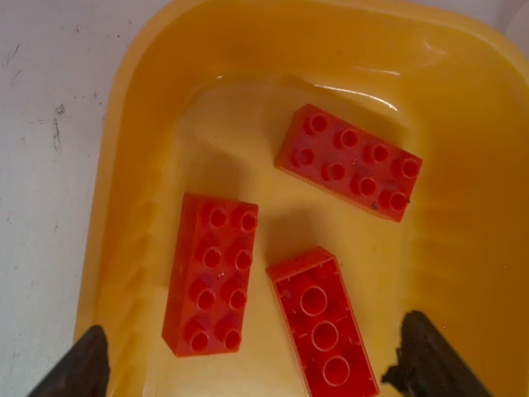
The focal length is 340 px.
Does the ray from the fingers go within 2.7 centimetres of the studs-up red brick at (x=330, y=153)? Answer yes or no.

No.

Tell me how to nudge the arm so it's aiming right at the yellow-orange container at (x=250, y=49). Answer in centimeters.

I'd say 1.4 centimetres to the right and 5.9 centimetres up.

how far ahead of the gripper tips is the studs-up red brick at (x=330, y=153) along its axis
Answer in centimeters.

8.2 centimetres more.

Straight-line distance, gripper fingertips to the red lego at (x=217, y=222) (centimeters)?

Looks like 6.2 centimetres.

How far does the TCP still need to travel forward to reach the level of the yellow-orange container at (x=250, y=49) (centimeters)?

About 9.9 centimetres along the axis.

